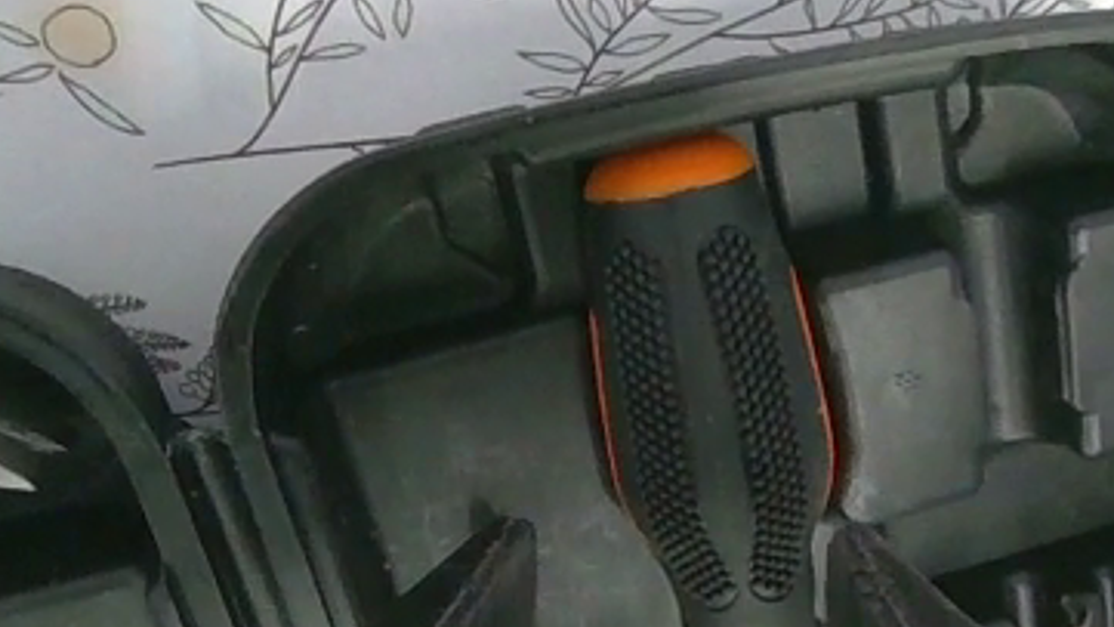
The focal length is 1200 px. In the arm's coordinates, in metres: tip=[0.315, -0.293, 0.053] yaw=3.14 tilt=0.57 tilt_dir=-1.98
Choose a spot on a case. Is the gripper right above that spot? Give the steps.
Case: pixel (1038, 227)
Spot straight below the gripper: (646, 497)
Gap right in the image: about 0.060 m
Gap up in the image: about 0.032 m
Image right, in the arm's axes = (cos(yaw), sin(yaw)) = (cos(3.14), sin(3.14)) = (-1.000, 0.002)
Image up, in the arm's axes = (-sin(yaw), cos(yaw)) = (-0.002, -1.000)
Move = gap right * image right + gap up * image up = 0.060 * (-1.000, 0.002) + 0.032 * (-0.002, -1.000) = (-0.060, -0.032) m
Goal = tip + move = (0.315, -0.293) + (-0.060, -0.032) = (0.255, -0.325) m
Distance to move = sqrt((-0.060)^2 + (-0.032)^2) = 0.068 m
Lined up (within 0.02 m)? 0.068 >= 0.02, so no
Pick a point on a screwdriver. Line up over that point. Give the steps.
Screwdriver: pixel (708, 369)
Spot straight below the gripper: (646, 497)
Gap right in the image: about 0.008 m
Gap up in the image: about 0.018 m
Image right, in the arm's axes = (cos(yaw), sin(yaw)) = (cos(3.14), sin(3.14)) = (-1.000, 0.002)
Image up, in the arm's axes = (-sin(yaw), cos(yaw)) = (-0.002, -1.000)
Move = gap right * image right + gap up * image up = 0.008 * (-1.000, 0.002) + 0.018 * (-0.002, -1.000) = (-0.008, -0.018) m
Goal = tip + move = (0.315, -0.293) + (-0.008, -0.018) = (0.307, -0.311) m
Distance to move = sqrt((-0.008)^2 + (-0.018)^2) = 0.01970 m
Lined up to begin with (within 0.02 m)? 0.01970 < 0.02, so yes
